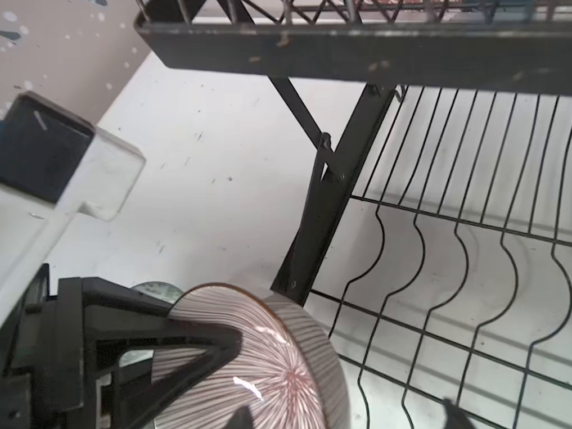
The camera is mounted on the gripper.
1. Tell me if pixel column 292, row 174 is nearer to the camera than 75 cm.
yes
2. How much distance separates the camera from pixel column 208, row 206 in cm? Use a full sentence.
Looking through the camera, pixel column 208, row 206 is about 46.6 cm away.
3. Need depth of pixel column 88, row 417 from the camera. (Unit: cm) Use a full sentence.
The estimated depth of pixel column 88, row 417 from the camera is 17.3 cm.
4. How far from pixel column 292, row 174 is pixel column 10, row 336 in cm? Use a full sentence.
In the real scene, pixel column 10, row 336 and pixel column 292, row 174 are separated by 29.8 cm, point to point.
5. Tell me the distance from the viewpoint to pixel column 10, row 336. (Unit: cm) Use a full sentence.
The camera's distance to pixel column 10, row 336 comes out to 16.4 cm.
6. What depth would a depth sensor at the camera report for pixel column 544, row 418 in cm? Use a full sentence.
Looking through the camera, pixel column 544, row 418 is about 21.3 cm away.
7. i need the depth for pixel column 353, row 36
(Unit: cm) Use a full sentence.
The photo places pixel column 353, row 36 at a depth of 9.9 cm.
